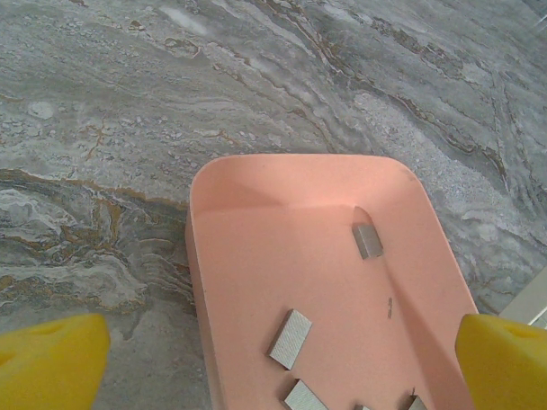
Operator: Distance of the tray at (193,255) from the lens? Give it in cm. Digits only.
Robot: 13.7
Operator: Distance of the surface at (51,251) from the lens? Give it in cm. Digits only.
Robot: 14.8
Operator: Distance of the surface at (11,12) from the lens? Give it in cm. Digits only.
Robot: 18.6
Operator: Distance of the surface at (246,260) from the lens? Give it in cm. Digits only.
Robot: 17.9
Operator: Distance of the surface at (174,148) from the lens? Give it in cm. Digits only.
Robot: 19.2
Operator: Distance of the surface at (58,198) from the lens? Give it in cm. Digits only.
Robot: 15.8
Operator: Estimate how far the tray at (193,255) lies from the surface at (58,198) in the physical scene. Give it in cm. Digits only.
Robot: 7.2
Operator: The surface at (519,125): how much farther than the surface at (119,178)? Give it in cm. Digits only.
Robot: 20.2
